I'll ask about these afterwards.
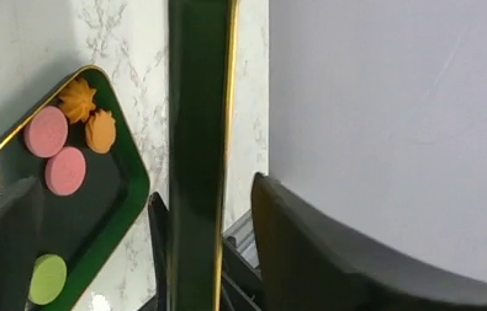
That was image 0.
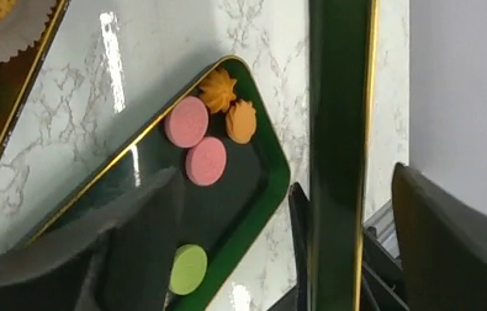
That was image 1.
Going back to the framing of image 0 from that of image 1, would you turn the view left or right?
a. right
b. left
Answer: a. right
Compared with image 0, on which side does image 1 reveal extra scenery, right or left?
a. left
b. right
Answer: a. left
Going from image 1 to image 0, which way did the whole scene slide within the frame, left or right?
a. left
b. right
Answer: a. left
